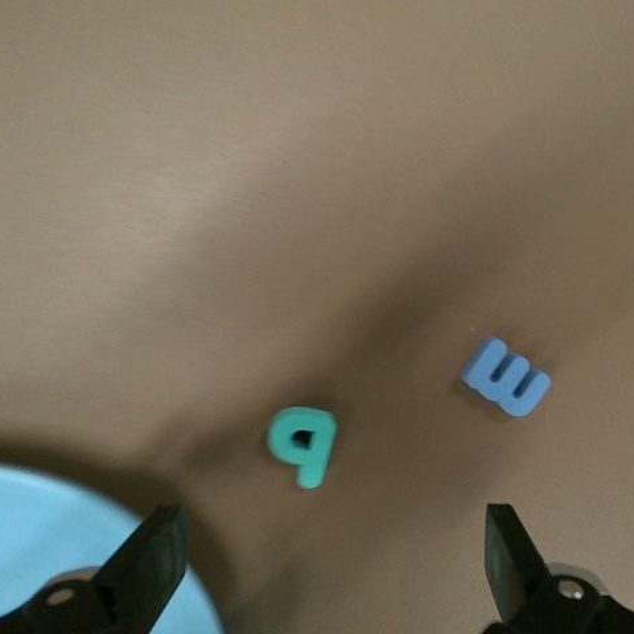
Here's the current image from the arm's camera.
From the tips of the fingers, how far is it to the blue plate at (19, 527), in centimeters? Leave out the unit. 12.0
